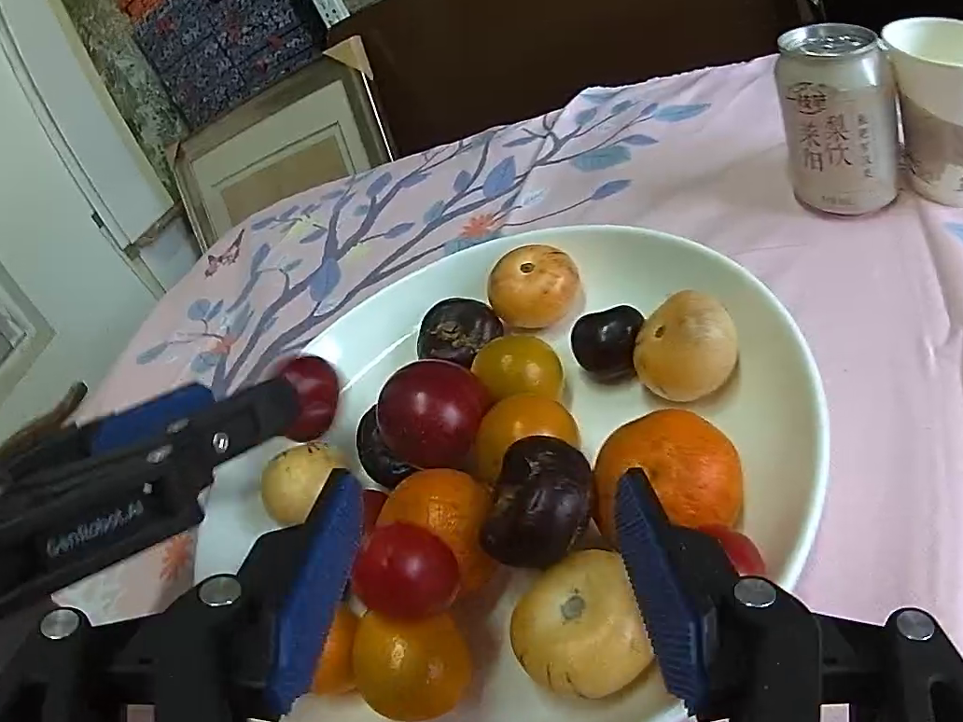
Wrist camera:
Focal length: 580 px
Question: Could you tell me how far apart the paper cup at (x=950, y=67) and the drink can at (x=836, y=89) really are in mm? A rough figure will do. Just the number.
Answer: 60

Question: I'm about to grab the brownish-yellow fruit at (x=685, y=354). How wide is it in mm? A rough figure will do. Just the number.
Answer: 41

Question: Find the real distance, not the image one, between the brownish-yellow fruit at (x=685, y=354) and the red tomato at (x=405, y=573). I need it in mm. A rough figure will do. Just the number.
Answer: 119

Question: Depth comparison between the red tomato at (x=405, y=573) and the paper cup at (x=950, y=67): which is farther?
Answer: paper cup

